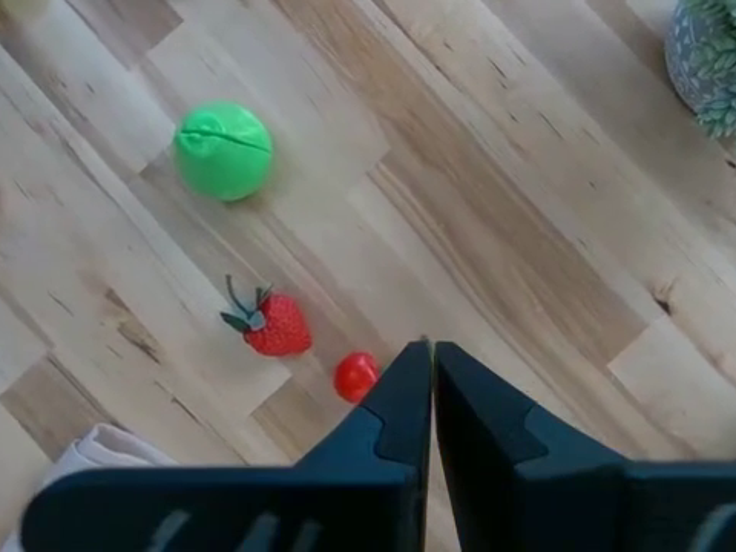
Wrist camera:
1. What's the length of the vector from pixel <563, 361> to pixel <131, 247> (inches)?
9.8 inches
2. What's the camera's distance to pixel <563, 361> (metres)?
0.271 metres
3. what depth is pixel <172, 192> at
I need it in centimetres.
28.4 centimetres
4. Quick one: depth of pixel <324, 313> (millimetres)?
278 millimetres
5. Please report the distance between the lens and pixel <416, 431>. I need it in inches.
2.6 inches
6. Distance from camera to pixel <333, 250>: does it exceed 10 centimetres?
yes
